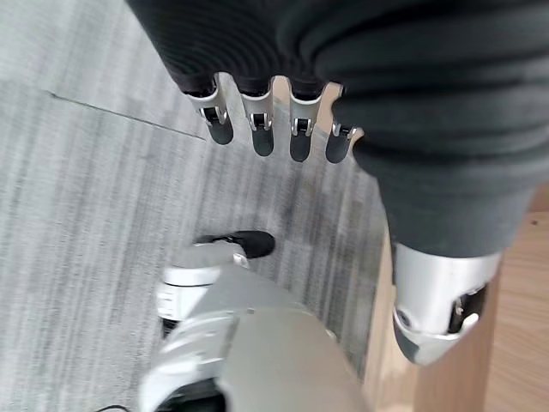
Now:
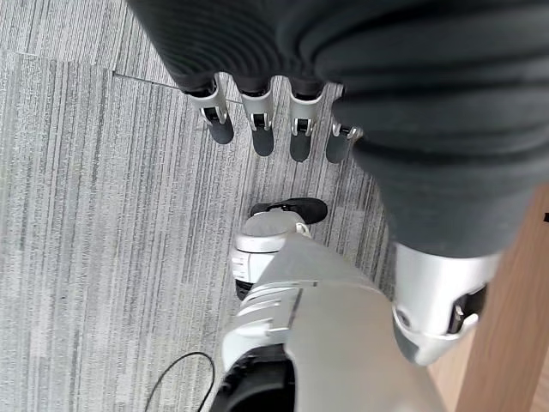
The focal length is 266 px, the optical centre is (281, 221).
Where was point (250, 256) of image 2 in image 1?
[179, 290]
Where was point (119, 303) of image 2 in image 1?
[30, 348]
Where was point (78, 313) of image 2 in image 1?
out of view
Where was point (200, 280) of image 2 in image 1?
[131, 320]
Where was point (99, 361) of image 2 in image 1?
out of view
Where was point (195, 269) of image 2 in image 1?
[126, 308]
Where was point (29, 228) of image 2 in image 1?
out of view
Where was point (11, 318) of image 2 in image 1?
out of view
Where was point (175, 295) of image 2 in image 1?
[99, 338]
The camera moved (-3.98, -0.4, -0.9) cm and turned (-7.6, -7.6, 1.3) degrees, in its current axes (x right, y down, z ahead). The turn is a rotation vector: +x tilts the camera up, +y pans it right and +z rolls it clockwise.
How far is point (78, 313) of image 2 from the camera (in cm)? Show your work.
Match in image 1: out of view, so can't triangulate
Depth: about 58.5 cm
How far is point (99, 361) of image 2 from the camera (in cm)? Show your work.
Match in image 1: out of view, so can't triangulate
Depth: about 59.9 cm
